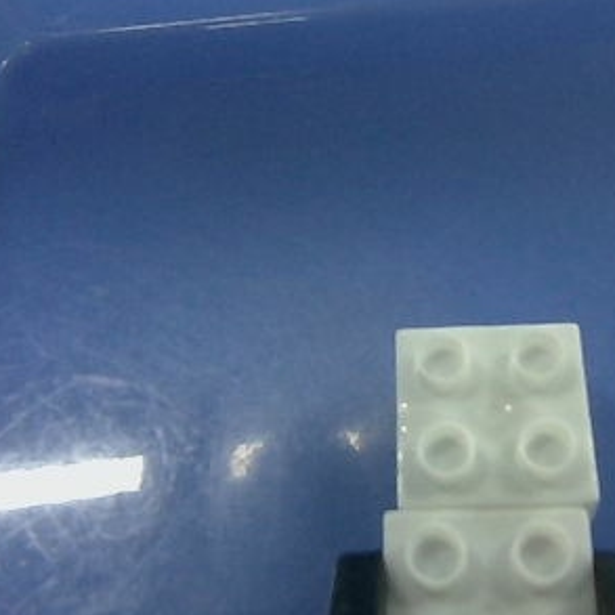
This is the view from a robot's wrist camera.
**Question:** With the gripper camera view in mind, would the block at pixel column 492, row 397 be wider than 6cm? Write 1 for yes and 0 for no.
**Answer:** 0

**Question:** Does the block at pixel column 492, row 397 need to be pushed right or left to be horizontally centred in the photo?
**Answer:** left

